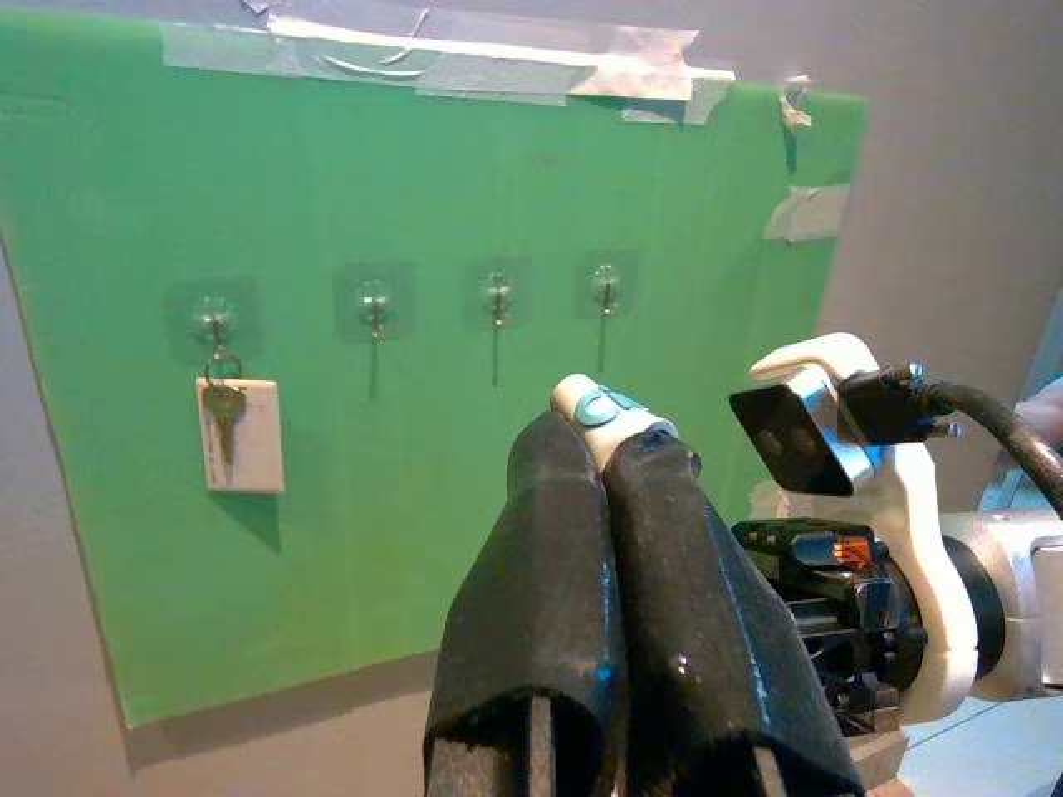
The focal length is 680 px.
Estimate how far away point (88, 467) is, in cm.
42.0
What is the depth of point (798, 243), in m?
0.606
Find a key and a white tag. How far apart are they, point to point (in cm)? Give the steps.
Key: at (226, 402), depth ≈ 42.8 cm
White tag: at (256, 472), depth ≈ 44.9 cm
Offset across the image ≈ 4.8 cm
Depth offset = 44.9 − 42.8 = 2.1 cm
Distance = √(offset across the image² + depth offset²) = √(4.8² + 2.1²) = 5.2 cm
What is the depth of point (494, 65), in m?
0.443
